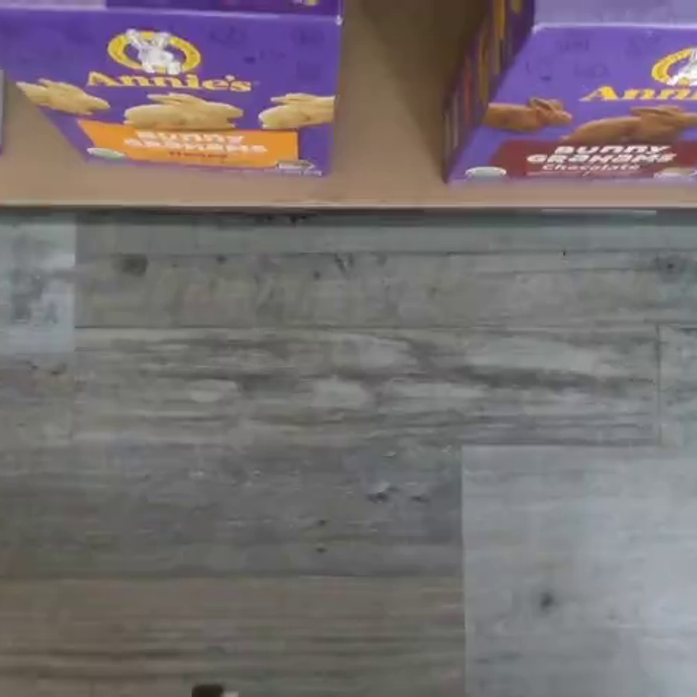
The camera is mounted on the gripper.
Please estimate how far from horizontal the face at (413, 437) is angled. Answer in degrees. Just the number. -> 0
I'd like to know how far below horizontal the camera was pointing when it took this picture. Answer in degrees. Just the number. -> 85
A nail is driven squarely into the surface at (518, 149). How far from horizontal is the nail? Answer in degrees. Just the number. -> 0
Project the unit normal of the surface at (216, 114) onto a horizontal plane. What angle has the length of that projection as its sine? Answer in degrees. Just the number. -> 90
